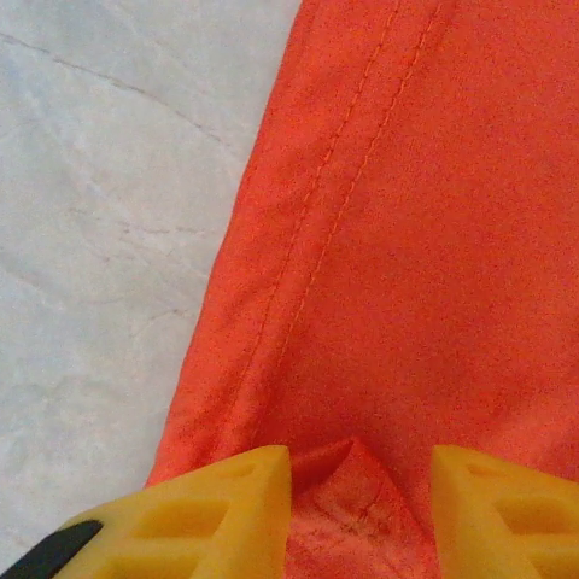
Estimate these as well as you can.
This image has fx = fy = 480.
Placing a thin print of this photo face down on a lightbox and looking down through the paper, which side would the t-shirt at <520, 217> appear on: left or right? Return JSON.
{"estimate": "left"}

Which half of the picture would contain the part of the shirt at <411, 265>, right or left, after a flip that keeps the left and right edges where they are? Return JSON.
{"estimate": "right"}

